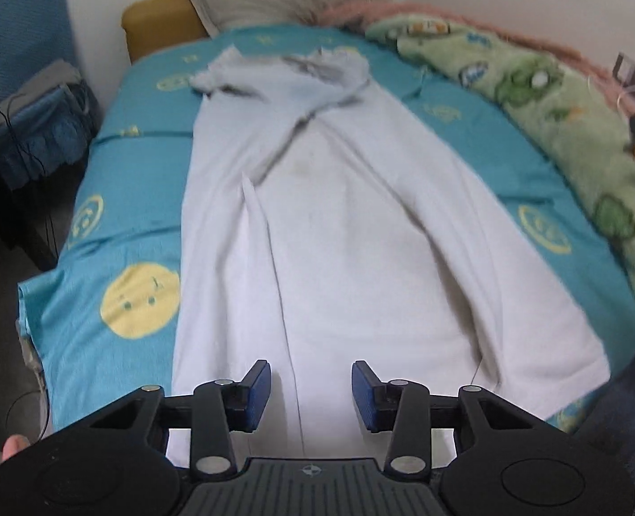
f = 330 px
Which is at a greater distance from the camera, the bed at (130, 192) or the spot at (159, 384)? The bed at (130, 192).
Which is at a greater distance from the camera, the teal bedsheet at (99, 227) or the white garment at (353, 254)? The teal bedsheet.
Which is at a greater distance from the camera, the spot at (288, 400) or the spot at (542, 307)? The spot at (542, 307).
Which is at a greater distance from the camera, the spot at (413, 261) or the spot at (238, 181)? The spot at (238, 181).
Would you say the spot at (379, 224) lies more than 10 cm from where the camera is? Yes.
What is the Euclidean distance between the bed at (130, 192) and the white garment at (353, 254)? 25.2 cm.
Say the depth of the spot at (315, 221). 26.8 cm.
